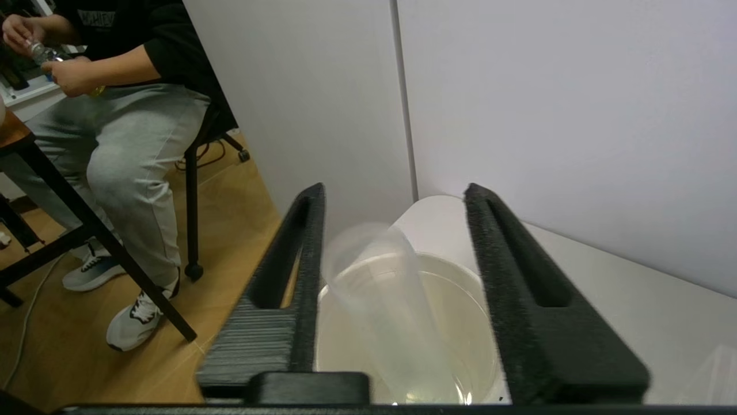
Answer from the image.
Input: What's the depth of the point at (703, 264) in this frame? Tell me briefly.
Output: Roughly 0.230m from the viewpoint.
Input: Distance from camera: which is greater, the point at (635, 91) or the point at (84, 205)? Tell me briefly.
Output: Looks like the point at (84, 205).
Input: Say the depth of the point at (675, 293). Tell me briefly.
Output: 0.233m or so.
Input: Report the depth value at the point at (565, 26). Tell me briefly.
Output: The camera is 0.208m from the point at (565, 26).
